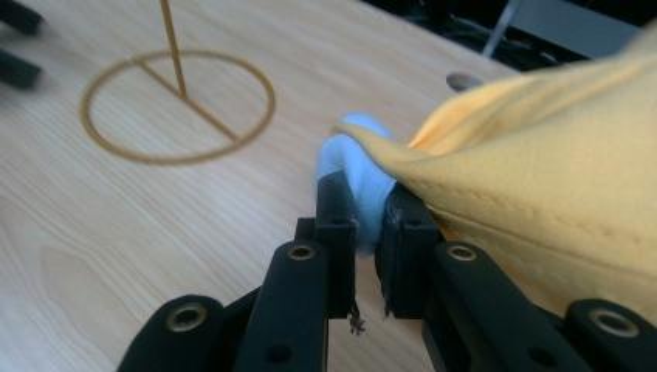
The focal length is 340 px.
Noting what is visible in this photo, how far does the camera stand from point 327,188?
0.327 ft

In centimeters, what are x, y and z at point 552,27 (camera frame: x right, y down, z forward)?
(92.8, -65.6, 138.2)

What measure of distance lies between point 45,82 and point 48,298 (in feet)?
0.683

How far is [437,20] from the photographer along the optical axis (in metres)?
1.580

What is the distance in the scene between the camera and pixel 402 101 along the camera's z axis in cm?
34.6

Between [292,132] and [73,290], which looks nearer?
[73,290]

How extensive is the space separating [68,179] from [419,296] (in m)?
0.253

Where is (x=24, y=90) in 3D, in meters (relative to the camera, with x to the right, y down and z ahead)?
(-0.253, -0.079, 0.279)

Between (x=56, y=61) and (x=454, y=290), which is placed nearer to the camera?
(x=454, y=290)

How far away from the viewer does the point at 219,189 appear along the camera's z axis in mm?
243

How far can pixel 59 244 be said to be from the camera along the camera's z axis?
201mm

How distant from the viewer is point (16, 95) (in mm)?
276

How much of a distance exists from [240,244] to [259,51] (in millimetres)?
239

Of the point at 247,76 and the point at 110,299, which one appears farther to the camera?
the point at 247,76

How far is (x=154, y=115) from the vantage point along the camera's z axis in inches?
11.14

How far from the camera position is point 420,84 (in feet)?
1.219

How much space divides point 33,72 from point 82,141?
3.14 inches

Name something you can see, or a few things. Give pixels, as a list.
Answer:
- blue fabric (360,155)
- yellow cloth (543,155)
